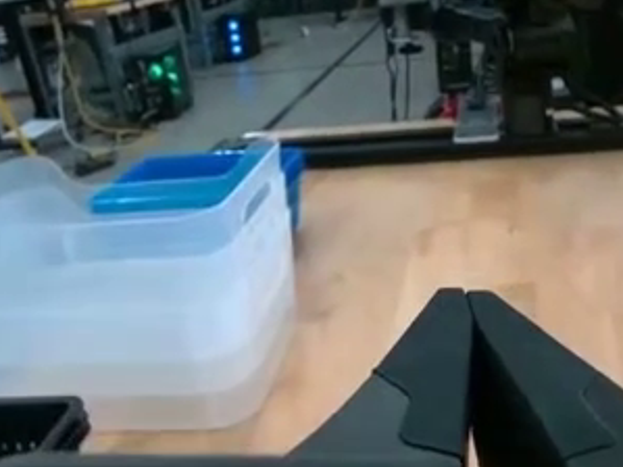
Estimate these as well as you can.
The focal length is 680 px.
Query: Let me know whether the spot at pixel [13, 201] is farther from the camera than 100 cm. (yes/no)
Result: No
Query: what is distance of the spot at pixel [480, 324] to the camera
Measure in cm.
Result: 9.0 cm
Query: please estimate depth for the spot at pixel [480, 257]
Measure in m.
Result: 0.510 m
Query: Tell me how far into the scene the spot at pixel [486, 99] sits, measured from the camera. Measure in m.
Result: 0.817 m
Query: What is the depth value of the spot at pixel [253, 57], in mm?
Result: 5261 mm
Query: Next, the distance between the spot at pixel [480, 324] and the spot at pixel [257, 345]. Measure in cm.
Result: 30.1 cm
